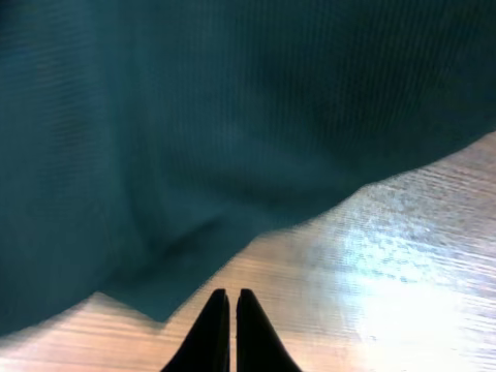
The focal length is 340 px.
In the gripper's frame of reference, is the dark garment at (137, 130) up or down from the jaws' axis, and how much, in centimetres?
up: 3.8 centimetres
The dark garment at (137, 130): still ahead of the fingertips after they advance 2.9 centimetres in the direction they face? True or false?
true
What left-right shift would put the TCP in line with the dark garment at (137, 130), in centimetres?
left: 3.4 centimetres
